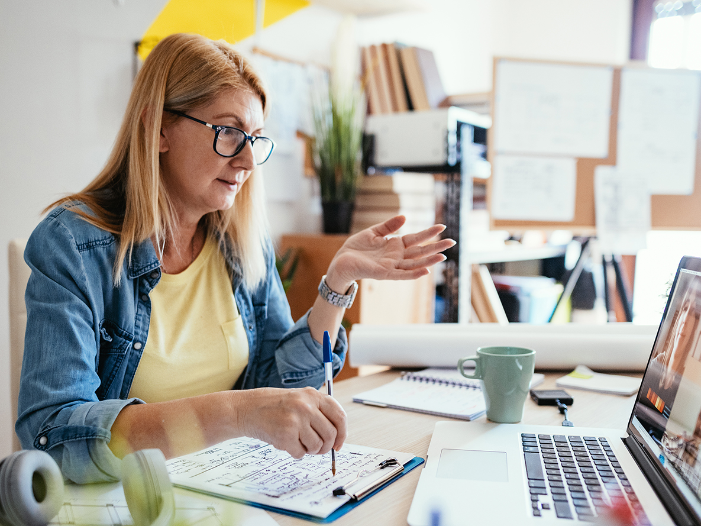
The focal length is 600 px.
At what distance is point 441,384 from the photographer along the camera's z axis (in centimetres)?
106

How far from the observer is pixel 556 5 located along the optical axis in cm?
343

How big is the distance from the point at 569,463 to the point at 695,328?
0.66 ft

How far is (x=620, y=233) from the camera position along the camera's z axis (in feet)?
7.38

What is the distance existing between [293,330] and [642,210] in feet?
5.61

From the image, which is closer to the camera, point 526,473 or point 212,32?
point 526,473

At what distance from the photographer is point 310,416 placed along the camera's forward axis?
0.64 metres

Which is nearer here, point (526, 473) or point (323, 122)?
point (526, 473)

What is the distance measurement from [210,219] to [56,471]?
2.44 feet

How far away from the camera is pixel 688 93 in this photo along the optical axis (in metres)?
2.27

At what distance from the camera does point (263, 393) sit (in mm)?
675

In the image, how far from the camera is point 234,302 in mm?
1118

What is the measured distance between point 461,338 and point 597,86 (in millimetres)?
1551

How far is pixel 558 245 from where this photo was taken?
3212 millimetres

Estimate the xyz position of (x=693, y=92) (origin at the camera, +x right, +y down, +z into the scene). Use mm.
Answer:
(1329, -660, 2276)

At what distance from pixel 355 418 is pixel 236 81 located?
59 cm

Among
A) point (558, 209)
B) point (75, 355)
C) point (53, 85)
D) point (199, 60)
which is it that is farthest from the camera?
point (558, 209)

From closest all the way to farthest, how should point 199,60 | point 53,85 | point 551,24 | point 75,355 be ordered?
1. point 75,355
2. point 199,60
3. point 53,85
4. point 551,24

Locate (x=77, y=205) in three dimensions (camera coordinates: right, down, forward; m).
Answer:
(-0.42, -0.09, 0.93)

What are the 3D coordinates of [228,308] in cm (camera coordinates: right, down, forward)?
(-22, 8, 111)

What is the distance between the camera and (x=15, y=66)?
5.42 feet

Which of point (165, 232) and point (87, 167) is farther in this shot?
point (87, 167)

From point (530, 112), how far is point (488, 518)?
1.92 meters
